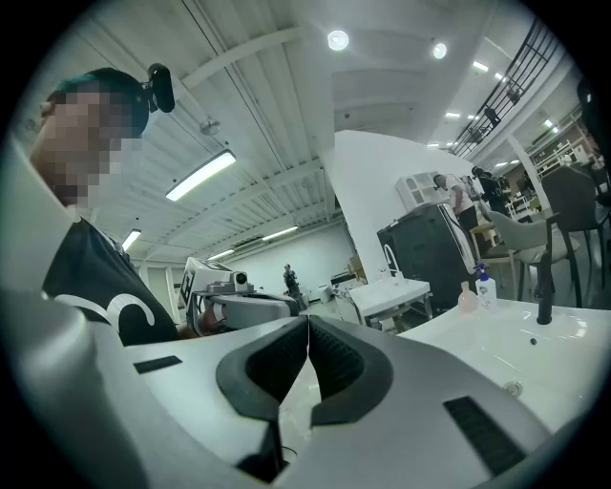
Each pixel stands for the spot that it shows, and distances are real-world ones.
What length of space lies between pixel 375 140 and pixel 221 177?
332.8 cm

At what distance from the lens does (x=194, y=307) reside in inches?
5.72

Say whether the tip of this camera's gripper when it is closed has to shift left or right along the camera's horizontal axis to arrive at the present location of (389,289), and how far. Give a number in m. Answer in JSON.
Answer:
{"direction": "right", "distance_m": 0.650}

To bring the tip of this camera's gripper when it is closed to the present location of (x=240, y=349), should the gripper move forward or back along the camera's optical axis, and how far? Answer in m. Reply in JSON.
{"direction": "back", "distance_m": 0.052}

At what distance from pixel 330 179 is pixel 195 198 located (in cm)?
248.3

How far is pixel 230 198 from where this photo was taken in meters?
2.63

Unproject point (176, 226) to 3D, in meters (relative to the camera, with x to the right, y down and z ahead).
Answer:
(-3.242, -0.427, 2.782)

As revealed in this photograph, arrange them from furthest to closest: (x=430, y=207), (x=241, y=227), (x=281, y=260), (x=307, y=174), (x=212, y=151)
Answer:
(x=281, y=260)
(x=241, y=227)
(x=307, y=174)
(x=212, y=151)
(x=430, y=207)

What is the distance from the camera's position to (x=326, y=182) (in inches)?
116.21

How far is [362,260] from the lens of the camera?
66.93 inches

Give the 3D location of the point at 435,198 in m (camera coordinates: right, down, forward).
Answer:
(2.395, -0.867, 2.116)

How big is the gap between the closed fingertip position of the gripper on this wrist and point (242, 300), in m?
0.07

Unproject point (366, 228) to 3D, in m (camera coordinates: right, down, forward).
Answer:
(0.728, -0.195, 1.738)

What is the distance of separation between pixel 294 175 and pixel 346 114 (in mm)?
3957

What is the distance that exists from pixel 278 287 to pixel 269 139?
387.4 cm

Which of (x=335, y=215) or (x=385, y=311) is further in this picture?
(x=335, y=215)

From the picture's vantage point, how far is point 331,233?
457.4cm

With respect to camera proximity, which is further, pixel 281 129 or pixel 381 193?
pixel 381 193

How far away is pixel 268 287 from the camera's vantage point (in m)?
4.37

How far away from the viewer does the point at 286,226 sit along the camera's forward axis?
4.22 metres

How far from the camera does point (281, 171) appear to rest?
2.41 m

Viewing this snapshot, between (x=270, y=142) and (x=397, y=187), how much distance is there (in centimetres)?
241.9

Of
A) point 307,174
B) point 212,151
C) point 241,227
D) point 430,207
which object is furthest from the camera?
point 241,227

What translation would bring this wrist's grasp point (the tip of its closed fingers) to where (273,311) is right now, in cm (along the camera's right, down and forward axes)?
(-2.5, 1.0, 1.8)

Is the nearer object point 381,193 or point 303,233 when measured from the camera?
point 381,193

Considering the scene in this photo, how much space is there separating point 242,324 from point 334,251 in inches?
174.22

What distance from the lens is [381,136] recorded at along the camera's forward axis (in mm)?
2752
